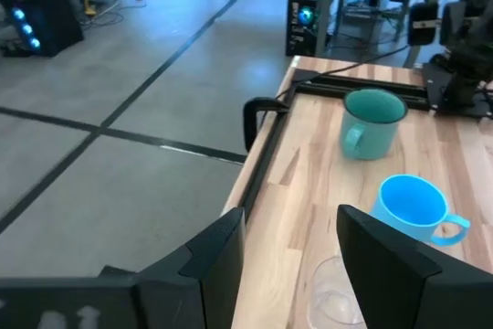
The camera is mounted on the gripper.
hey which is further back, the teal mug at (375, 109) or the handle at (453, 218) teal mug
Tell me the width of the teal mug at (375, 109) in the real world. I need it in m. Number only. 0.09
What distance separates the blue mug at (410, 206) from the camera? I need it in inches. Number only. 17
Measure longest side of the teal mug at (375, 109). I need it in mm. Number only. 133
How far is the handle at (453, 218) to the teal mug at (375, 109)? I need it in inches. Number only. 10
